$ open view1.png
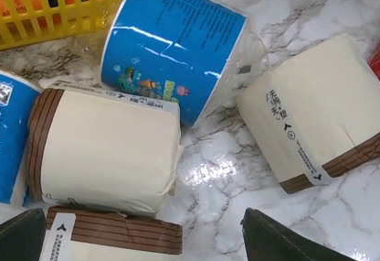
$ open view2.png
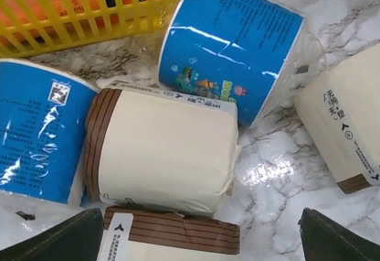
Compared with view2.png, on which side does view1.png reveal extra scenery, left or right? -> right
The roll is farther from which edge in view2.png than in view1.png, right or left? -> left
